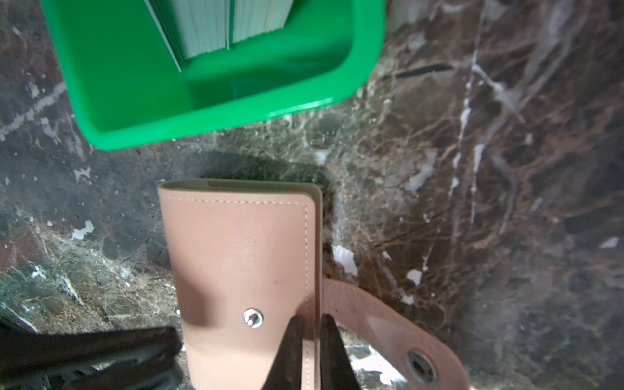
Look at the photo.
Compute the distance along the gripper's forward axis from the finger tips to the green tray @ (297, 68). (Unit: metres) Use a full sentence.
The forward offset of the green tray @ (297, 68) from the gripper's fingertips along the approach axis is 0.035 metres.
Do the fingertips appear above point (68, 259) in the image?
No.
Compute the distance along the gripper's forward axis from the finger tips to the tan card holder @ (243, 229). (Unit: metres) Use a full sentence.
The forward offset of the tan card holder @ (243, 229) from the gripper's fingertips along the approach axis is 0.012 metres.
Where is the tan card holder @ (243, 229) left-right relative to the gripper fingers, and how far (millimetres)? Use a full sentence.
To line the gripper up with the tan card holder @ (243, 229), it needs to move 25 millimetres left.
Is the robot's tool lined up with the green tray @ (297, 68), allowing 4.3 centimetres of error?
no
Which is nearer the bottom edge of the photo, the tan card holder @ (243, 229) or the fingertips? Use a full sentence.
The fingertips are closer to the bottom edge than the tan card holder @ (243, 229).
